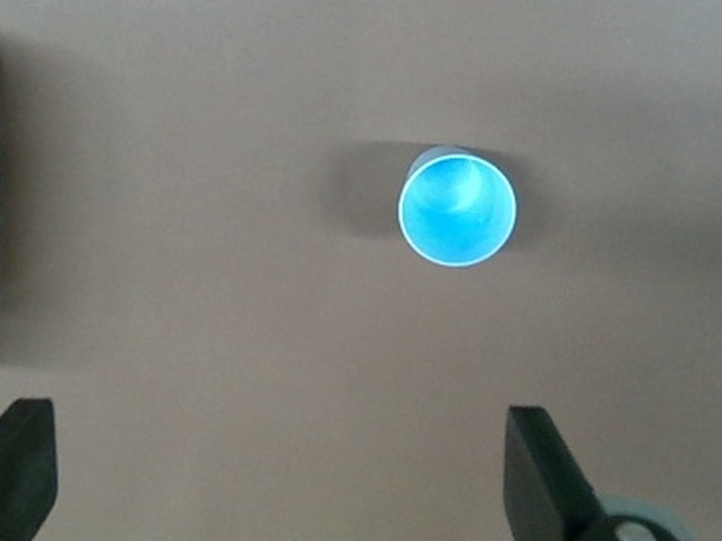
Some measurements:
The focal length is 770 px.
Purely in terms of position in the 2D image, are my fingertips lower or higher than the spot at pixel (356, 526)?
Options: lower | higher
higher
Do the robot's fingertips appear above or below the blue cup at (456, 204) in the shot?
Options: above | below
below
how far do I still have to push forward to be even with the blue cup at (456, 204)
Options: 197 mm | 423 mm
423 mm
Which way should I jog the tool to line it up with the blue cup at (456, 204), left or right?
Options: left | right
right
